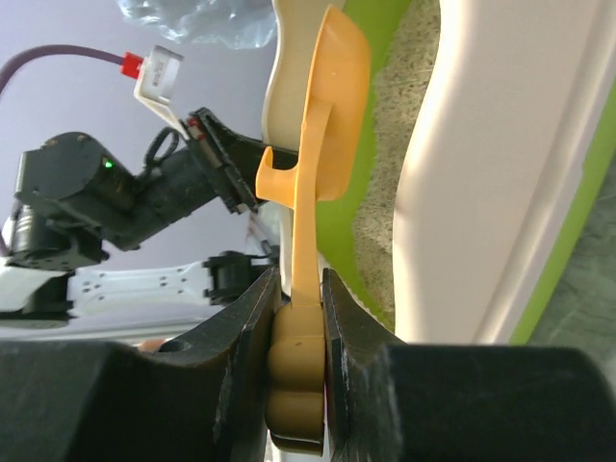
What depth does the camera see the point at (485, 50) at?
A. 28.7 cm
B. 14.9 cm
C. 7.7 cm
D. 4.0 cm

B

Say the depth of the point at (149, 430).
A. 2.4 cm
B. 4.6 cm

B

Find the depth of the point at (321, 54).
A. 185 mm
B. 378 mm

A

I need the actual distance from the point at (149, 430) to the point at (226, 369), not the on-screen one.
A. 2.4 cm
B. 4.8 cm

A

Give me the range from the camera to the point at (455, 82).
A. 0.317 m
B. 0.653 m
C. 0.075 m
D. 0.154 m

D

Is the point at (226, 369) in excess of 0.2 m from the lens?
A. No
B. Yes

A

